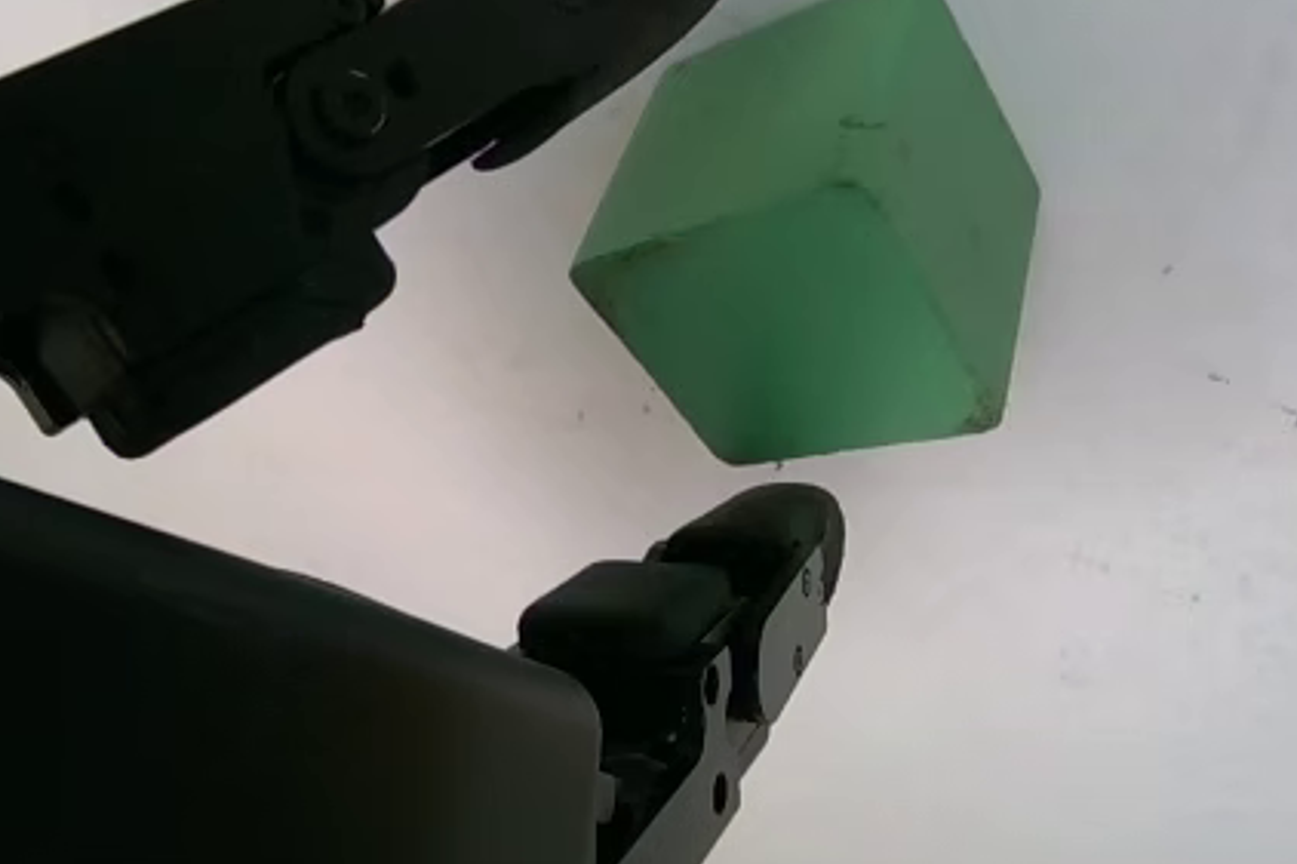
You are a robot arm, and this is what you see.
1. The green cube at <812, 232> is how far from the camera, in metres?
0.153 m
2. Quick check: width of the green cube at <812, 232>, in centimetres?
6.8 cm
